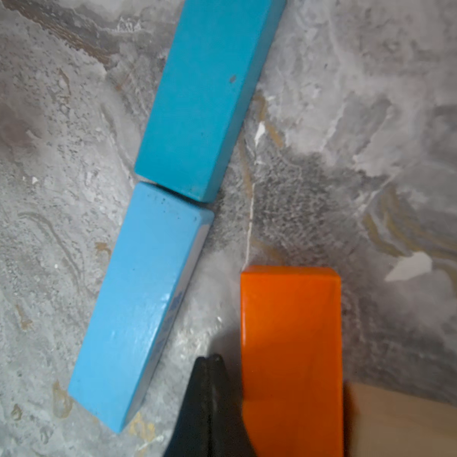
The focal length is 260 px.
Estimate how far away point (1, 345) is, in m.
0.137
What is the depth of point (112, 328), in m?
0.096
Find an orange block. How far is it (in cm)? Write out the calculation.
Position in the image: (282, 381)
Edges: (241, 362), (341, 360)
Size in pixels = √((341 - 241)² + (362 - 360)²) = 100 px
Physical size ≈ 2.7 cm
Depth = focal length × physical size / size in pixels = 260 × 2.7 / 100 = 7.0 cm
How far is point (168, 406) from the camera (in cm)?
10.5
